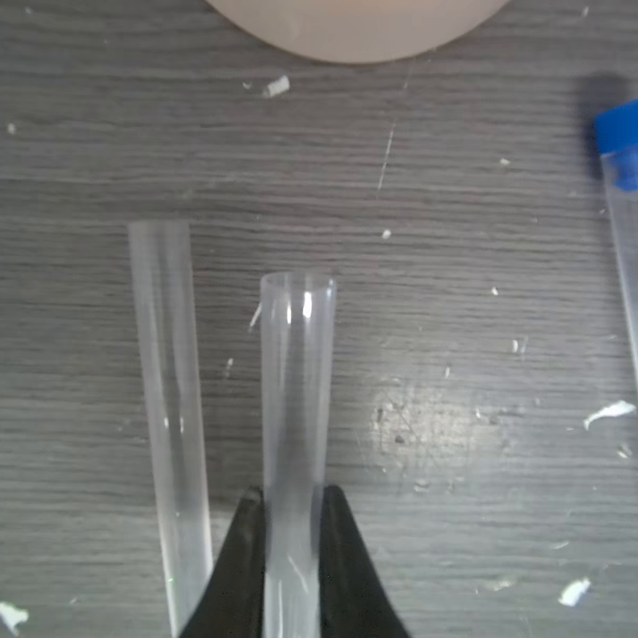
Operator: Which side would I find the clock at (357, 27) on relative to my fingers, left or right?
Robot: Right
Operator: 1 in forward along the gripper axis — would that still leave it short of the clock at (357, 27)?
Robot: Yes
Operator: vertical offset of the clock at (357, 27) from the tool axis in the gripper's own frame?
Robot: Up: 4.2 in
